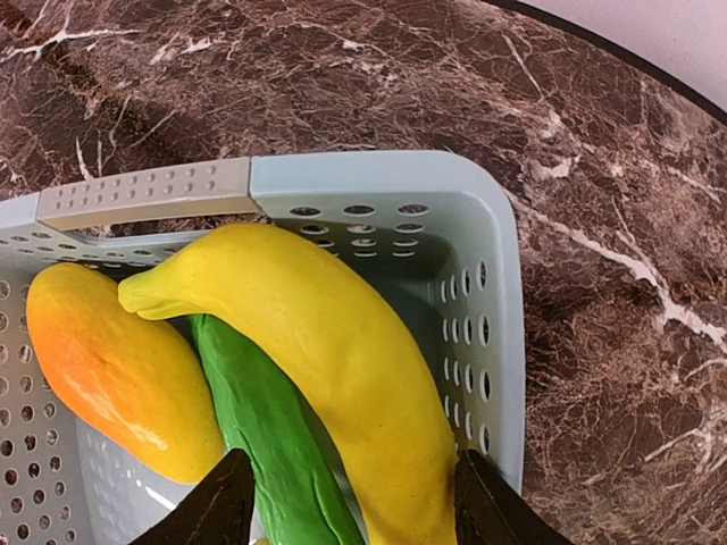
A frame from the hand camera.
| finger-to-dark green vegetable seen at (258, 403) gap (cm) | 5.4 |
